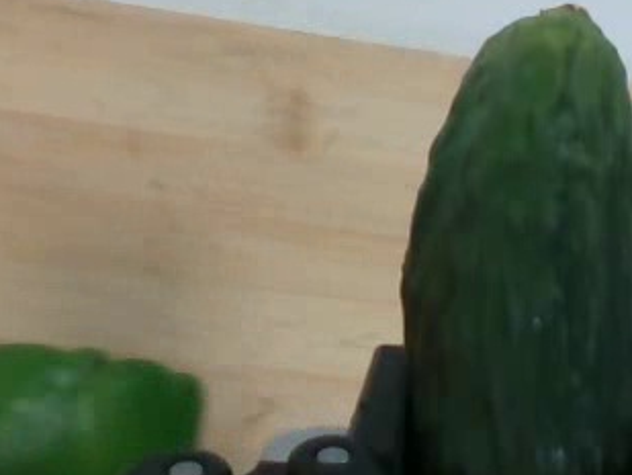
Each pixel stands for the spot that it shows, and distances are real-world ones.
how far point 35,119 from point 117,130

Somewhere around 24 mm.

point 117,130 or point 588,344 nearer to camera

Going with point 588,344.

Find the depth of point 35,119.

Around 364 mm.

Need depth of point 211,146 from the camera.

It's roughly 373 mm from the lens.

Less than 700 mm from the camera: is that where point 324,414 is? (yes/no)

yes

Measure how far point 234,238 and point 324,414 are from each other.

59 mm or so.

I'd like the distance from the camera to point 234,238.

Somewhere near 361 mm.

